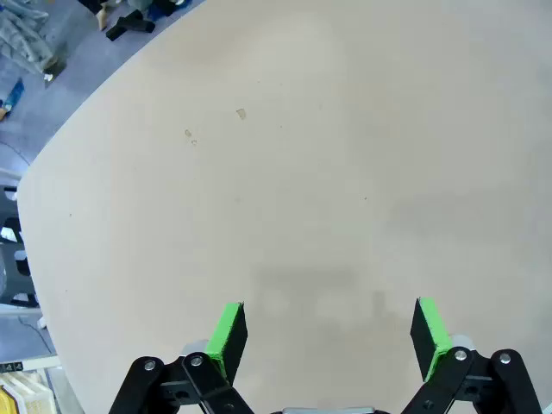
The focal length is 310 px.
- I want to know how far pixel (385, 228) is from pixel (525, 295). (in centimetres)
- Roughly 13.8 cm.
- What's the difference between how far pixel (95, 128) is and how far pixel (478, 45) is from the camera, in centimetres?
- Roughly 11.6 cm.
- What's the spatial distance between pixel (95, 128) and pixel (496, 172), in centimetres?
- Roughly 43.9 cm.
- Compute the depth of pixel (385, 228) in camera coordinates. (in centimetres)
- Roughly 23.3 cm.
- From this vantage point, how far off is pixel (229, 329), in centimetres?
- Roughly 11.8 cm.
